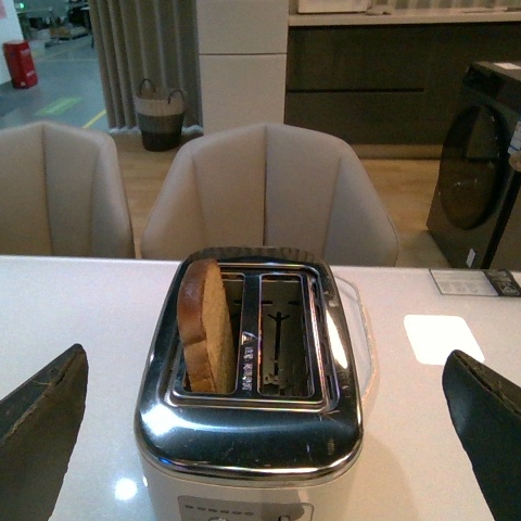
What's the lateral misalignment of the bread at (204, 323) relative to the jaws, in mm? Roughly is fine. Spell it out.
Left: twenty-six millimetres.
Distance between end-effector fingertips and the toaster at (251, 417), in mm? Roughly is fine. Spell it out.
One hundred ninety-three millimetres.
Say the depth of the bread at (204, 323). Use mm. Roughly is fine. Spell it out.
Three hundred nine millimetres.
